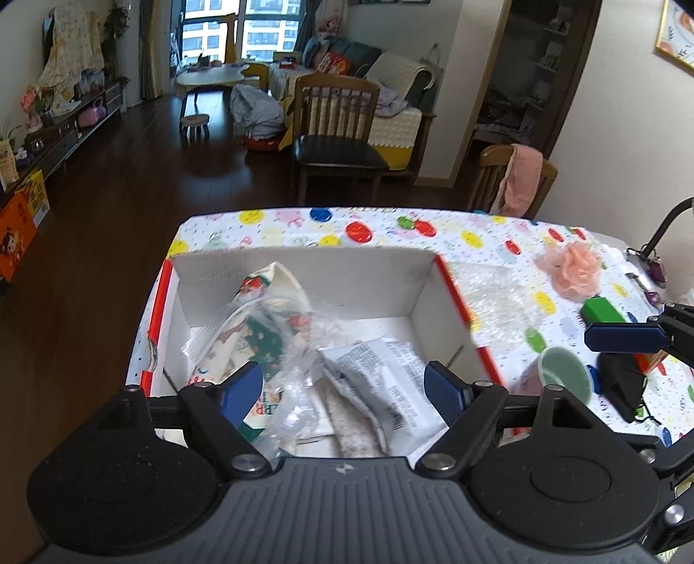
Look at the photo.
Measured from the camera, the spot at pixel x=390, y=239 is 20.4 in away.
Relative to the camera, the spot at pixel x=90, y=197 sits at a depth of 66.0 in.
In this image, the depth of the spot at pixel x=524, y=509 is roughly 1.5 in.
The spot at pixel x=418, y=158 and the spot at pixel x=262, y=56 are 131.9 in apart.
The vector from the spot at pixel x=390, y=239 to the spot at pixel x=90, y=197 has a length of 87.7 in.
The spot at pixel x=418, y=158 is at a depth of 78.5 in.
